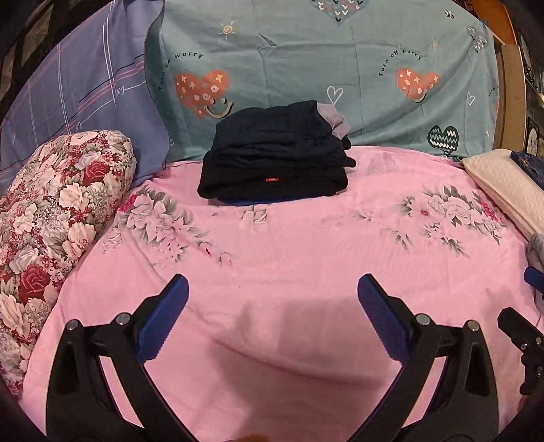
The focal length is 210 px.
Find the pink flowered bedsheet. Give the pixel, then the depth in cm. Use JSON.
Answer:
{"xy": [306, 245], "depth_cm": 29.7}

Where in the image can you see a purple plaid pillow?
(85,95)

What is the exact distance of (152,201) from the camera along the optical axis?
0.39 m

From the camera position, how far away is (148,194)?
406 millimetres

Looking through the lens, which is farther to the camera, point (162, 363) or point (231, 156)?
point (231, 156)

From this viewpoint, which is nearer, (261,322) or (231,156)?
(261,322)

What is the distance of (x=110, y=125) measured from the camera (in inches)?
17.64

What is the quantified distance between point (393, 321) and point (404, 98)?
0.60m

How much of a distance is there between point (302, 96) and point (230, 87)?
182mm

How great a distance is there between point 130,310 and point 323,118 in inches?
17.25

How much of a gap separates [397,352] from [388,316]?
1.9 centimetres

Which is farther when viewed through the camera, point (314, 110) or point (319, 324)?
point (314, 110)

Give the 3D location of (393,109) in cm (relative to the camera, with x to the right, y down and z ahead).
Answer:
(33.2, -29.4, 44.7)

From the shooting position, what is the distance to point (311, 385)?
14.4 centimetres

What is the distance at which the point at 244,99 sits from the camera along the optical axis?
1.536 ft

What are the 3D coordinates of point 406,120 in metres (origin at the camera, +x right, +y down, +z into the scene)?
(0.391, -0.280, 0.469)

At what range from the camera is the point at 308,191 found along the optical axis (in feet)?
1.18

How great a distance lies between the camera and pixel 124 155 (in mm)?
415

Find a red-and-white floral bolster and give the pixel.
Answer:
(58,221)

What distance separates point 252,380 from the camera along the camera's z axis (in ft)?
0.50
